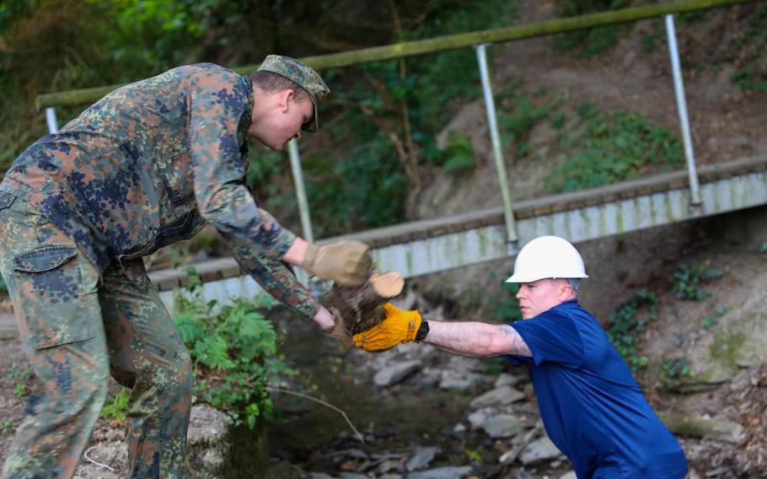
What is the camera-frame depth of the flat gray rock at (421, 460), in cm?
617.2
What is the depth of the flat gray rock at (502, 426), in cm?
670.7
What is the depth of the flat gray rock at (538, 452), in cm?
609.8
